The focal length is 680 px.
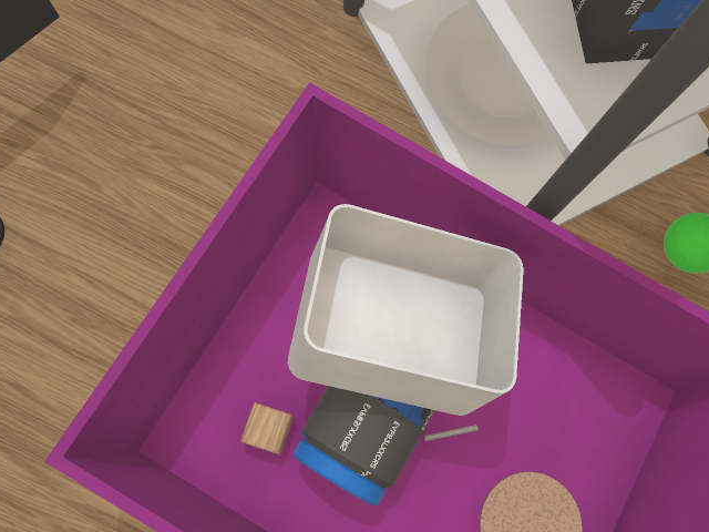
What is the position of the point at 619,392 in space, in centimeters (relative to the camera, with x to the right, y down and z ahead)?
(24.1, 11.5, 60.6)

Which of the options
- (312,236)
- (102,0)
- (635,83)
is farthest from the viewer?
(102,0)

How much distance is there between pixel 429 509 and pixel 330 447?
0.129m

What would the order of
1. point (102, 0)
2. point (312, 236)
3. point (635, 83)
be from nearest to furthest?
point (635, 83)
point (312, 236)
point (102, 0)

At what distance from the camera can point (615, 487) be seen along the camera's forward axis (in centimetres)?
58.5

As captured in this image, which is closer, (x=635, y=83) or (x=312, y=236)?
(x=635, y=83)

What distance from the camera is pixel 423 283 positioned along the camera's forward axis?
54.3cm

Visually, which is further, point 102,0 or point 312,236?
point 102,0

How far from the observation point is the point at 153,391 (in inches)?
20.58

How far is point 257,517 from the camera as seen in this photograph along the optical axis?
57.0 cm

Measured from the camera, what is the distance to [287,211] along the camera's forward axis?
60.1cm

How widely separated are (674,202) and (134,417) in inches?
20.89

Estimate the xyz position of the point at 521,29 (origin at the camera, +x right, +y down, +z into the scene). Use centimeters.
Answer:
(11.1, -15.8, 44.7)

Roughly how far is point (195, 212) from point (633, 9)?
0.409 m

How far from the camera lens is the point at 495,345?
499 millimetres

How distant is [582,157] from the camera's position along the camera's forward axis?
0.396 m

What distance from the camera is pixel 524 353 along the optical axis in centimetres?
61.2

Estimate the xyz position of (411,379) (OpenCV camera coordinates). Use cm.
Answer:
(3.8, 7.5, 44.9)

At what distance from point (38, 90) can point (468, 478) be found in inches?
21.10

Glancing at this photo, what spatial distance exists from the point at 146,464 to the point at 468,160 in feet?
1.281

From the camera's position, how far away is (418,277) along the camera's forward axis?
1.785ft

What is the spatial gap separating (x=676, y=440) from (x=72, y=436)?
1.520 feet
